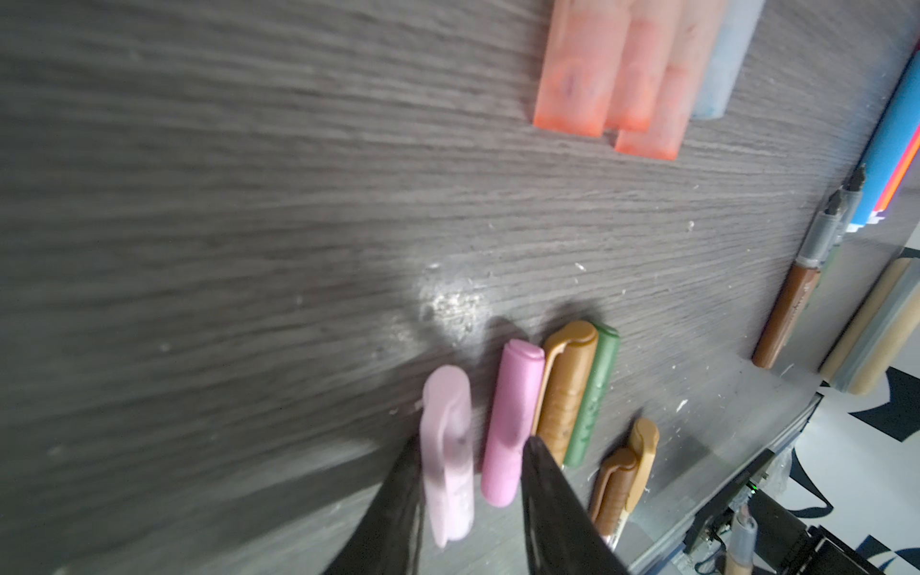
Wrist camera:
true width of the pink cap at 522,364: 0.013 m
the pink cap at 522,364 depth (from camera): 0.092 m
